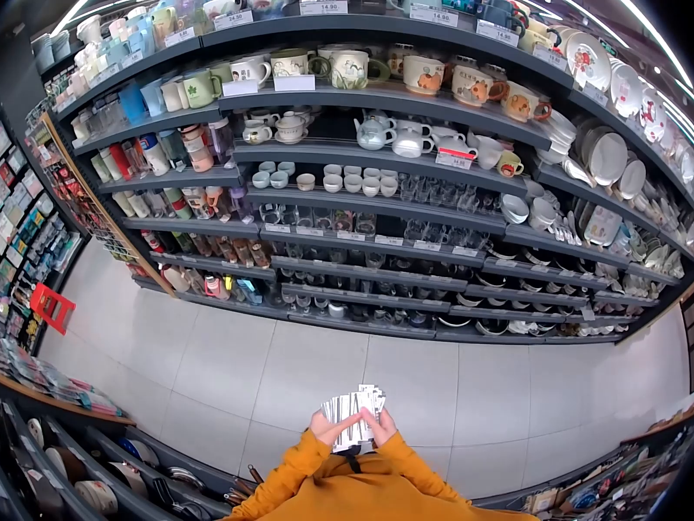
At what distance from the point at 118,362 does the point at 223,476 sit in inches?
49.82

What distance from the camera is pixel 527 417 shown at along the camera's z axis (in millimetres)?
1264

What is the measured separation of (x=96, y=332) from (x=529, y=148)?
3.08m

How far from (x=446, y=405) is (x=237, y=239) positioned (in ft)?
4.89

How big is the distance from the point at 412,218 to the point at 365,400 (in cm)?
68.3

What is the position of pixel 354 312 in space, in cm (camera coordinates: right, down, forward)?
(4.3, 28.9, 146.8)

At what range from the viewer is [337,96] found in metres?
0.69

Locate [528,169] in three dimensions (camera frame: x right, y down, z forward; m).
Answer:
(0.611, -0.303, 0.699)

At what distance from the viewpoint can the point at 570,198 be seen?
2.870 ft

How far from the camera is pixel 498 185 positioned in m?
0.80

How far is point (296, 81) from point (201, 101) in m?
0.29

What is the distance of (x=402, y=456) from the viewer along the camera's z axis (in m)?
0.37

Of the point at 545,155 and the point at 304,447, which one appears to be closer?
the point at 304,447

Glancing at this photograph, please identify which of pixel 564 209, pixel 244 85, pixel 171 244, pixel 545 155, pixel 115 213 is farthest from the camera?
pixel 171 244

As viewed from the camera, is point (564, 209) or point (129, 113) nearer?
point (129, 113)

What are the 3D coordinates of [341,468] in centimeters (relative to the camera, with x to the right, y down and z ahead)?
(-0.2, 48.4, 48.4)

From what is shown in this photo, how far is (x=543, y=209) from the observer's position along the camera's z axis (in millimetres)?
783

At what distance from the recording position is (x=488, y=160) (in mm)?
631

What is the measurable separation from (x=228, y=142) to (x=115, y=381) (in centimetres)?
195.6

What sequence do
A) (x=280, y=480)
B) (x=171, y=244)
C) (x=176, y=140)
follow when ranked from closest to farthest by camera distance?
(x=280, y=480) → (x=176, y=140) → (x=171, y=244)

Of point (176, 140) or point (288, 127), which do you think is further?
point (176, 140)

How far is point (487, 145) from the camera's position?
0.61 m

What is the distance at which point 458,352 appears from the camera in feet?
5.12
